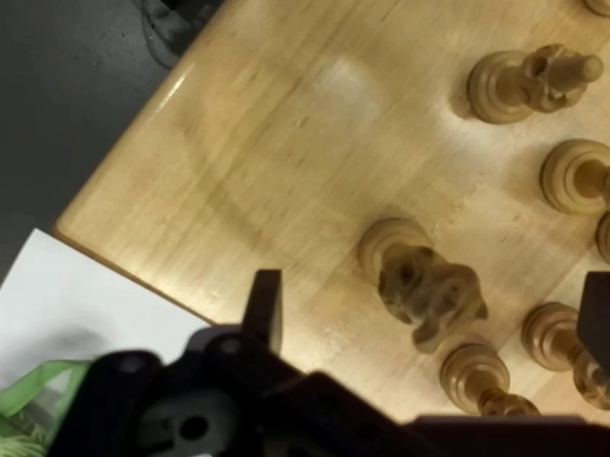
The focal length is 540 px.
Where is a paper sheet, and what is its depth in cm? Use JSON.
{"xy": [69, 310], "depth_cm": 22.3}
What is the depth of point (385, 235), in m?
0.21
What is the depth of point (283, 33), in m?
0.21
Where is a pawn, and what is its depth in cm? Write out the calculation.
Position in the image: (521, 84)
Edge pixels: (532, 53), (540, 112)
Apparent span = sqrt((540 - 532)^2 + (112 - 53)^2) = 60 px
True span ≈ 1.9 cm
Depth = focal length * true span / apparent span = 540 * 1.9 / 60 = 17.1 cm
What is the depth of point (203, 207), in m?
0.22
